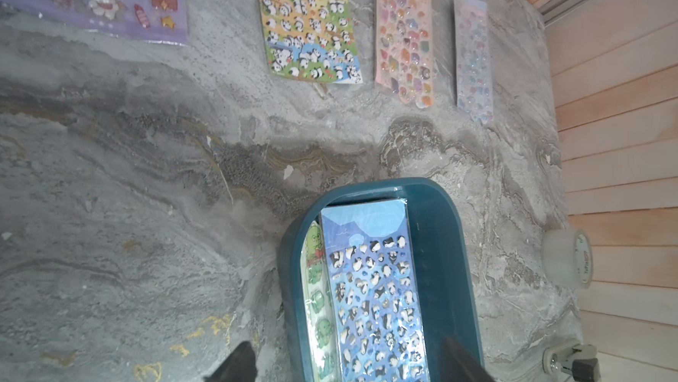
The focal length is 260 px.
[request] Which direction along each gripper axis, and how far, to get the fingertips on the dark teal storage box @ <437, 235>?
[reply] right by 8.4 centimetres, then down by 4.7 centimetres, then forward by 14.2 centimetres
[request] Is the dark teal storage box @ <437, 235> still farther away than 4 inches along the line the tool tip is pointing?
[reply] yes
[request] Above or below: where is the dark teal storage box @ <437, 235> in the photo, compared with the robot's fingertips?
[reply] above
